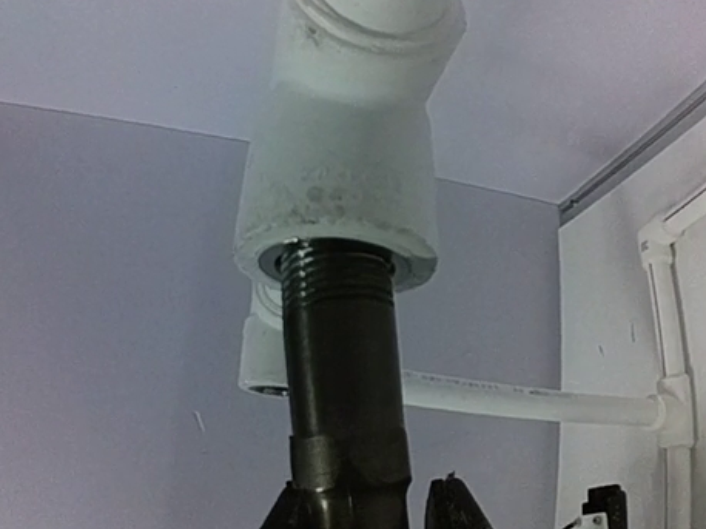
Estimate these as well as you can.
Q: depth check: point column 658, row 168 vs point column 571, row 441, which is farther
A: point column 571, row 441
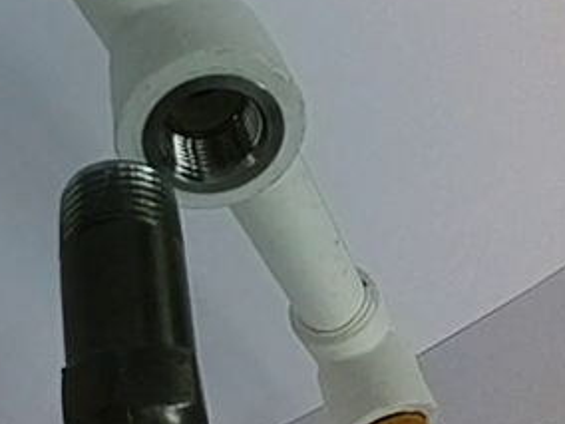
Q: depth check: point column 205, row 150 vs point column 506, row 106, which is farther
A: point column 506, row 106
